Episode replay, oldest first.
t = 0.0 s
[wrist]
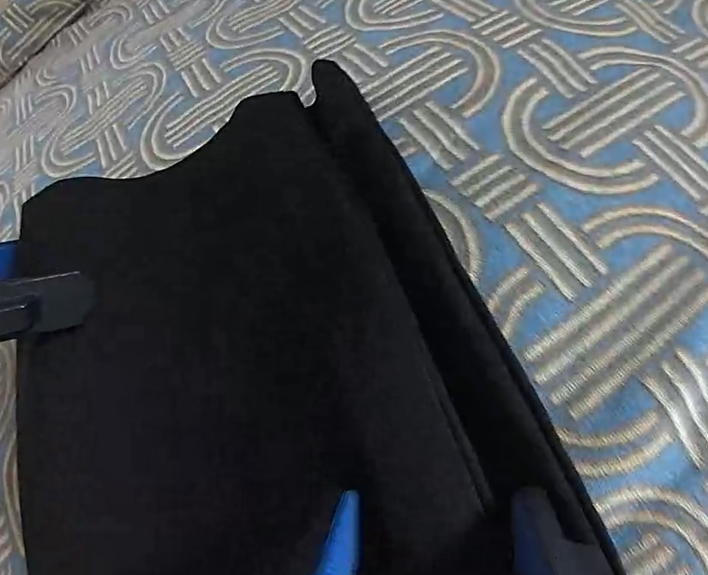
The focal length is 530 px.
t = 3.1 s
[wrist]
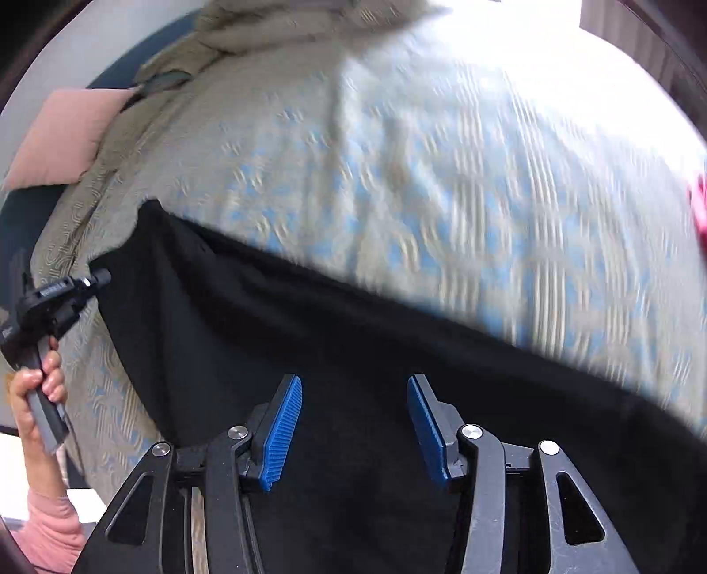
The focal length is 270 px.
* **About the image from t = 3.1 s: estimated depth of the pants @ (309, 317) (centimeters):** 20
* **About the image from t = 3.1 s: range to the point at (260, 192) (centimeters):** 26
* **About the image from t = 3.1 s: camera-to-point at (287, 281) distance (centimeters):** 21
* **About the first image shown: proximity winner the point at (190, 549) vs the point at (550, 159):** point at (190, 549)
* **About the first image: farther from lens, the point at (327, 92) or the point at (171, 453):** point at (327, 92)
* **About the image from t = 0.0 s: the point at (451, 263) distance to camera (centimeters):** 15
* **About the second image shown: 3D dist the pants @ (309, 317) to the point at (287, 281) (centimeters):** 4
